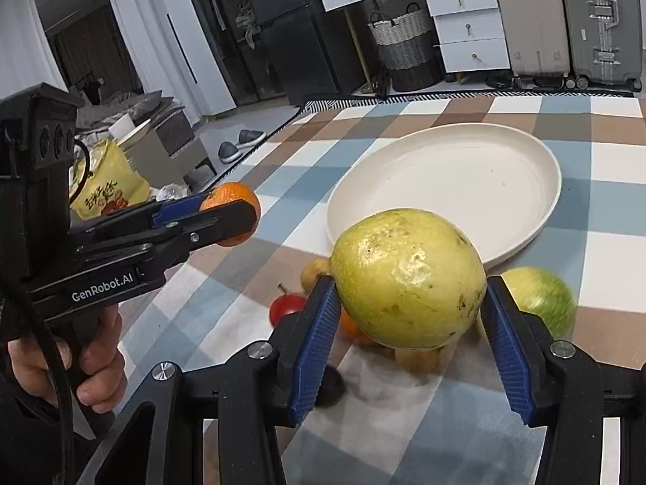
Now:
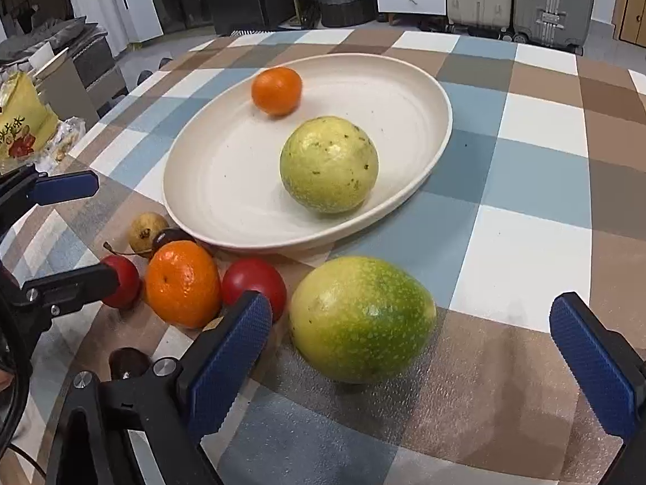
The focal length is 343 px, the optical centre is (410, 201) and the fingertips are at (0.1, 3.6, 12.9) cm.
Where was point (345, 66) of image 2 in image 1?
[460, 134]
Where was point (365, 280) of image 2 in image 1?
[535, 278]
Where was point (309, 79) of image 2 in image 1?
[433, 146]
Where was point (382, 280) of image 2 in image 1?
[545, 277]
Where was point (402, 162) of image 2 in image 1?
[527, 207]
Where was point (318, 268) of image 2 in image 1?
[503, 276]
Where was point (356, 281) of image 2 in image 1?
[530, 279]
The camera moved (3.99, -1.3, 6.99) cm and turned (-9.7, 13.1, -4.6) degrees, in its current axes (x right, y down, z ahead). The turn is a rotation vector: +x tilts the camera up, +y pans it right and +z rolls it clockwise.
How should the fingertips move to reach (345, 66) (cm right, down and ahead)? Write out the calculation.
Same point in image 1: (460, 134)
Lens distortion: too large to triangulate
Estimated depth ≈ 29.8 cm
Right of the camera ≈ -6.0 cm
Down from the camera ≈ -12.6 cm
Offset = (right, down, depth) - fingertips = (-6.0, -12.6, 29.8) - (0.1, 3.6, 12.9) = (-6.1, -16.2, 16.9) cm
If I closed now, would that point be between the fingertips? no
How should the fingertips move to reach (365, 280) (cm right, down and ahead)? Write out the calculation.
Same point in image 1: (535, 278)
Lens distortion: too large to triangulate
Estimated depth ≈ 11.8 cm
Right of the camera = (x - centre x) * depth / focal length = (365 - 410) * 11.8 / 343 = -1.5 cm
Down from the camera = (y - centre y) * depth / focal length = (280 - 201) * 11.8 / 343 = 2.7 cm
Offset = (right, down, depth) - fingertips = (-1.5, 2.7, 11.8) - (0.1, 3.6, 12.9) = (-1.6, -0.9, -1.1) cm
If I closed now, would that point be between the fingertips? maybe
